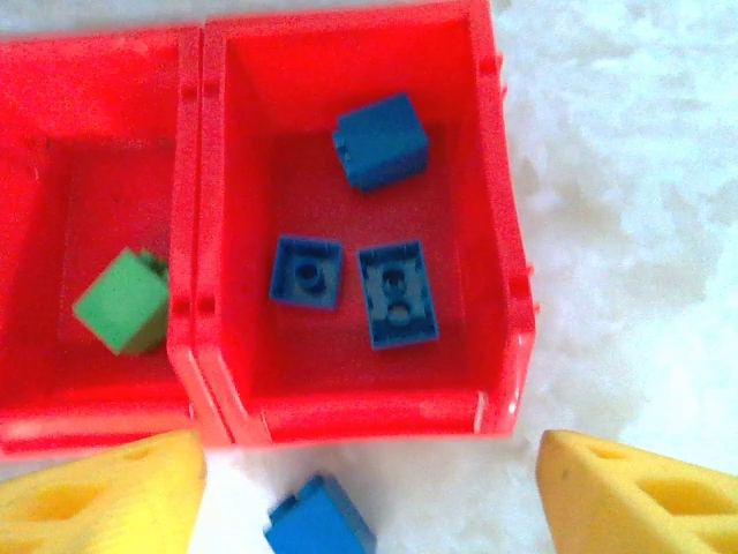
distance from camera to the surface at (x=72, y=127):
10 in.
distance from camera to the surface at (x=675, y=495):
3 in.
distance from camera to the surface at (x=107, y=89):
8 in.
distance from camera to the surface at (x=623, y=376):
9 in.
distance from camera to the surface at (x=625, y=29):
10 in.
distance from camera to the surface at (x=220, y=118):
7 in.
